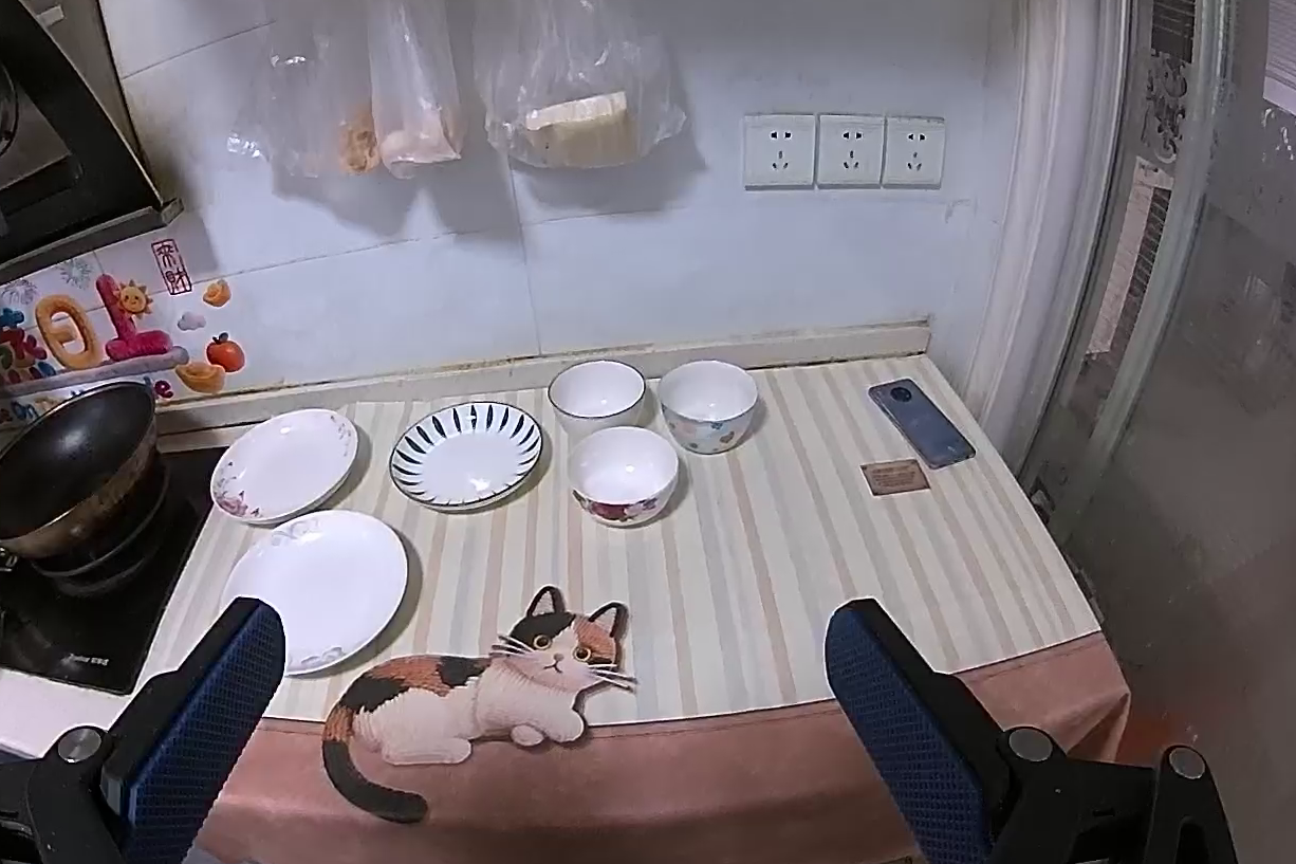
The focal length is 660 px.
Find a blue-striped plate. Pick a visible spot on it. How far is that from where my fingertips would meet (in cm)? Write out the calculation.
Where the fingertips would meet: at (567, 600), depth ≈ 12.9 cm
Blue-striped plate: at (467, 455), depth ≈ 78.6 cm
Ahead = object depth - fingertip depth = 78.6 - 12.9 = 65.7 cm
Right of the fingertips ≈ -11.3 cm
Down from the fingertips ≈ 0.7 cm
Straight-line distance = √(ahead² + right² + down²) = √(65.7² + (-11.3)² + 0.7²) = 66.7 cm
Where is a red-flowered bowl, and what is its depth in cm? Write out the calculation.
Location: (625, 475)
Edge pixels: (570, 476), (680, 476)
Apparent span = 680 - 570 = 110 px
Physical span ≈ 11.5 cm
Depth = focal length × physical span / apparent span = 660 × 11.5 / 110 = 69.0 cm
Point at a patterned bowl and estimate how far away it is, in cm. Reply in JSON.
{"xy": [707, 403], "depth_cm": 76.4}
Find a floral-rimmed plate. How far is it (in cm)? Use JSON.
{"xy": [284, 463], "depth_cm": 82.1}
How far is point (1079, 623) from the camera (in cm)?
48.5
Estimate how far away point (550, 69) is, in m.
0.568
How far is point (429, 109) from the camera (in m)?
0.560
